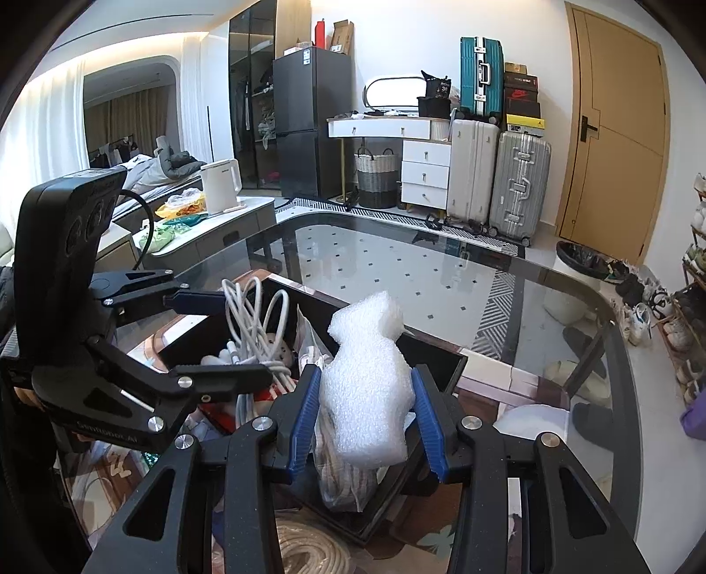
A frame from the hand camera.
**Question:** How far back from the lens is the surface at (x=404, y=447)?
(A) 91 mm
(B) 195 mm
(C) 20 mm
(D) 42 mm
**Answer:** A

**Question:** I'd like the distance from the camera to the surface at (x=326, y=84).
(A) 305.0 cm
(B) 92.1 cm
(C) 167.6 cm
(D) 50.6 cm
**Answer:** C

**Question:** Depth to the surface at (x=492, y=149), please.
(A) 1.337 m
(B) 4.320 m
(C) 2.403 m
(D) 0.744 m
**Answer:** A

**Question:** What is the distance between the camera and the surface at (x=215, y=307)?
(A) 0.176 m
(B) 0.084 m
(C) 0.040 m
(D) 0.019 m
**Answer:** A

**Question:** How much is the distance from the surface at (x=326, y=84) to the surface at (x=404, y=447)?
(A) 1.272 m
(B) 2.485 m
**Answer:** B

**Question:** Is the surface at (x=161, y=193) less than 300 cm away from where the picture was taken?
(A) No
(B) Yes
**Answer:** B

